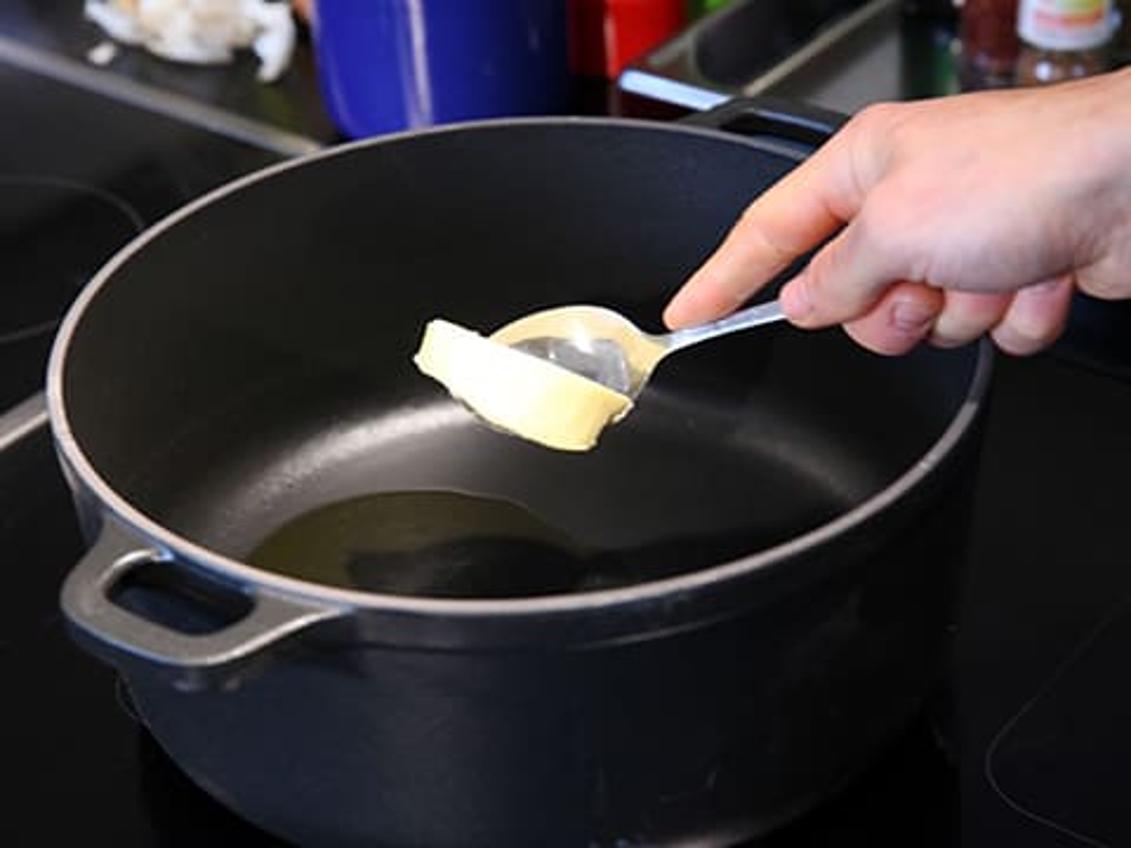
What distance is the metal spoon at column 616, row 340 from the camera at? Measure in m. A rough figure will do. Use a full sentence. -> The metal spoon at column 616, row 340 is at a depth of 0.88 meters.
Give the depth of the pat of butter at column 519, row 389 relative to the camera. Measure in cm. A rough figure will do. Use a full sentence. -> The camera sees the pat of butter at column 519, row 389 at a depth of 82 centimeters.
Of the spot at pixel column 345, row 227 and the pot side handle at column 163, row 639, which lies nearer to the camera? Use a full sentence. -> Between the spot at pixel column 345, row 227 and the pot side handle at column 163, row 639, the lens is nearest to the pot side handle at column 163, row 639.
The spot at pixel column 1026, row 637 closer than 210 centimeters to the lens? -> Yes.
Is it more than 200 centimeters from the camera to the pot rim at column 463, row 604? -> No.
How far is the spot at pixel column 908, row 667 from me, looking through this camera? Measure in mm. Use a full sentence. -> The z-distance from the camera to the spot at pixel column 908, row 667 is 752 millimeters.
